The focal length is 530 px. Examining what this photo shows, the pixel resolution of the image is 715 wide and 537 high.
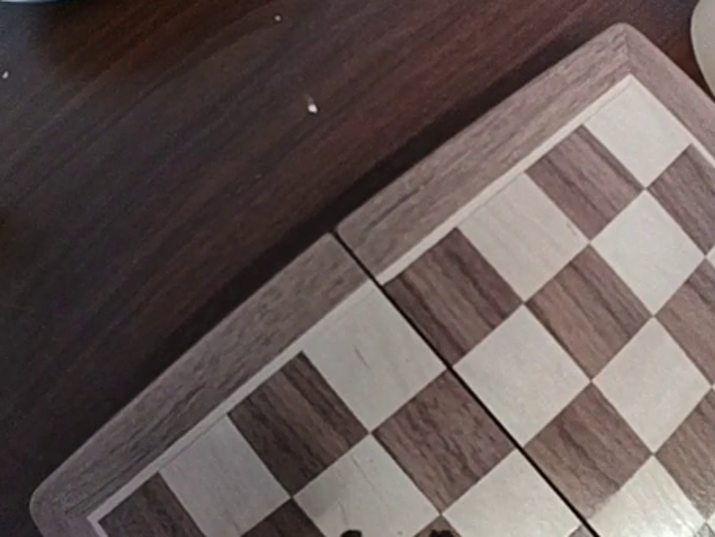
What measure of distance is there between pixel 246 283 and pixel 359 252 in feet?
0.164

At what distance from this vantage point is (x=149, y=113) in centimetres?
21.1

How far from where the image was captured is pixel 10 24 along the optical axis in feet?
0.801

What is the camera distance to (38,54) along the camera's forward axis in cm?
23.2

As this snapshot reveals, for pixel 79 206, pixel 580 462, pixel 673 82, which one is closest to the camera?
pixel 580 462

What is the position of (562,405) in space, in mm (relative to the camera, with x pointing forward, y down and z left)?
(140, 39, -58)

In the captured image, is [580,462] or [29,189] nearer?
[580,462]

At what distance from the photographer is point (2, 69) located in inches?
9.19

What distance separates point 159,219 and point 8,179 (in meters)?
0.092

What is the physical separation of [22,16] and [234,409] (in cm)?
26.5

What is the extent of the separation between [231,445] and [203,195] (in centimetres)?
9.7

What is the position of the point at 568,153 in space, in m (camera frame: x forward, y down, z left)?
(0.161, -0.038, -0.069)

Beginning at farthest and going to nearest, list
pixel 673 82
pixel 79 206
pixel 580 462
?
pixel 79 206, pixel 673 82, pixel 580 462

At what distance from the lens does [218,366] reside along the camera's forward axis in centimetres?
15.3

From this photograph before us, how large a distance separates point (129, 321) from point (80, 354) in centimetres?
2.5

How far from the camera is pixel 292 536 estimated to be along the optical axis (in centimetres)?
13.7

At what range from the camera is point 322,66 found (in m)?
0.208

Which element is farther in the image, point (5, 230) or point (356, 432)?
point (5, 230)

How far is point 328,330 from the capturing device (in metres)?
0.152

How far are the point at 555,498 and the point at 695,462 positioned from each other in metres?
0.047

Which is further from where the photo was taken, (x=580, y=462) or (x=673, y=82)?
(x=673, y=82)

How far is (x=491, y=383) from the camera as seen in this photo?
0.471ft

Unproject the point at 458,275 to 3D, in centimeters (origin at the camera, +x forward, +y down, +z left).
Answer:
(15.3, 0.2, -3.0)
